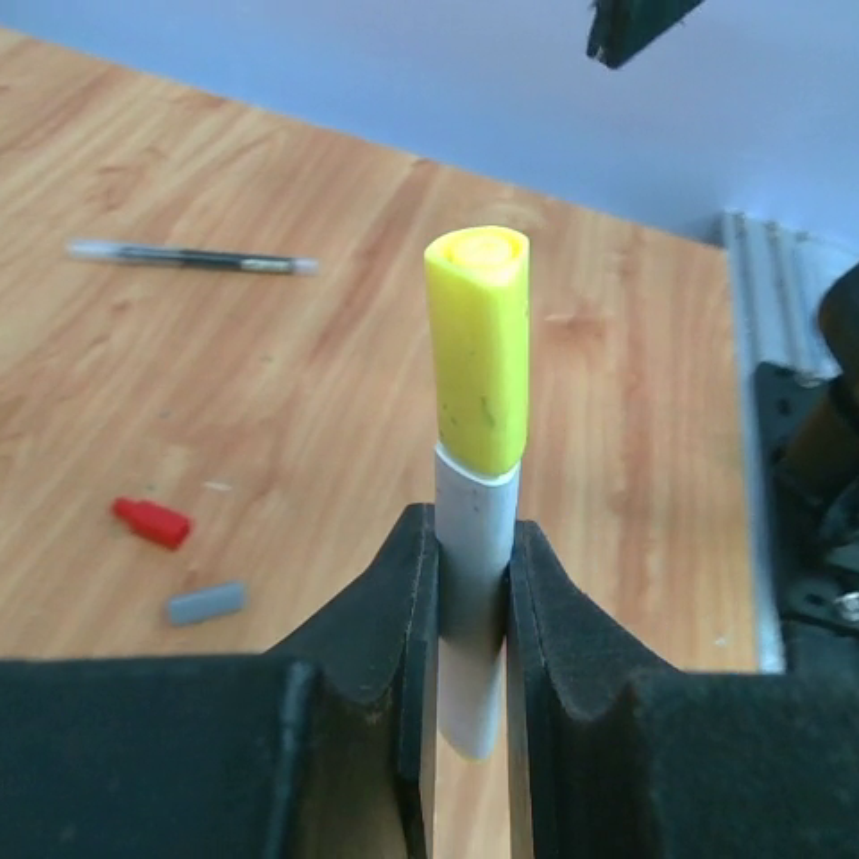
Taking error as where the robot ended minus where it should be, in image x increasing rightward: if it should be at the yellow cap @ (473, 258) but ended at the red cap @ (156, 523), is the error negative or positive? negative
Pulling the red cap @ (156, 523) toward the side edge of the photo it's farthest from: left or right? right
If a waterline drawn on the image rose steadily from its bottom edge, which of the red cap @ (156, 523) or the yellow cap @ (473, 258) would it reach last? the yellow cap
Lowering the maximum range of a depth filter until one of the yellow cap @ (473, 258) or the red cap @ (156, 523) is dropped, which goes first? the red cap
